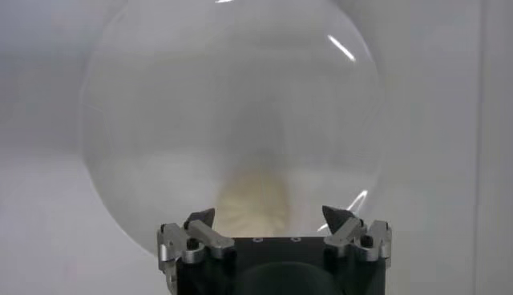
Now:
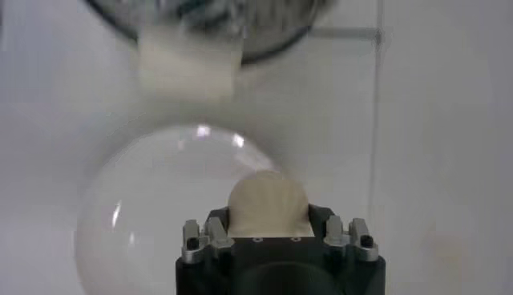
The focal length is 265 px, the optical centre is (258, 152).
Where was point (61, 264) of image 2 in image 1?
[72, 180]
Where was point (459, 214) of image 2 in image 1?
out of view
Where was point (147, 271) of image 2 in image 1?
[189, 186]
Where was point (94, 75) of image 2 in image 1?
out of view
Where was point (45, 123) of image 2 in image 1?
out of view
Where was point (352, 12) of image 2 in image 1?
out of view
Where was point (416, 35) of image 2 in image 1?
out of view
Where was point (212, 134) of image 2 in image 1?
out of view
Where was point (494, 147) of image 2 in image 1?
out of view
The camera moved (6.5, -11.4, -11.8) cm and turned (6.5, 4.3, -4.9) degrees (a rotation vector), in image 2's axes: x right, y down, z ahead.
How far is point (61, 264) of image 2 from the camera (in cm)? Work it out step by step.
Same point in image 1: (72, 180)
Lens distortion: small
Without the rotation = (72, 180) rotated by (-6.5, -4.3, 4.9) degrees = (34, 195)
Parallax in y = 195 - 264 = -69 px
Pixels from centre = 195 - 152 = 43 px
Depth = (focal length * move down - pixels from centre * move ahead) / parallax = (265 * (-11.4) - 43 * (-11.8)) / (-69) = (-3021 - (-507.4)) / (-69) = -2513.6 / (-69) = 36.4 cm
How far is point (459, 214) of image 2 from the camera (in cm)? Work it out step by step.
Same point in image 1: out of view, so can't triangulate
Estimated depth ≈ 54.0 cm
